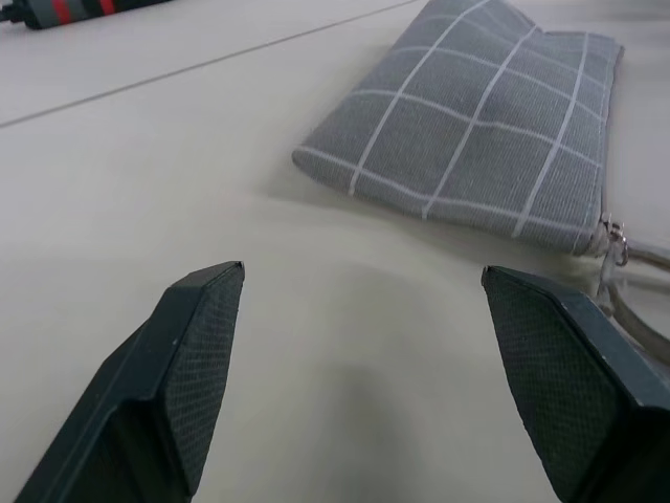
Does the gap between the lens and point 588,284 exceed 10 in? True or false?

false

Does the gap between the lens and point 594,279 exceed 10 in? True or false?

false

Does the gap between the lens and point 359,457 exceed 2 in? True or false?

true

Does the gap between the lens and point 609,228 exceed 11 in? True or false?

false

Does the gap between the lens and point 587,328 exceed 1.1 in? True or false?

true

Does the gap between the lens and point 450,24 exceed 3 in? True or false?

true

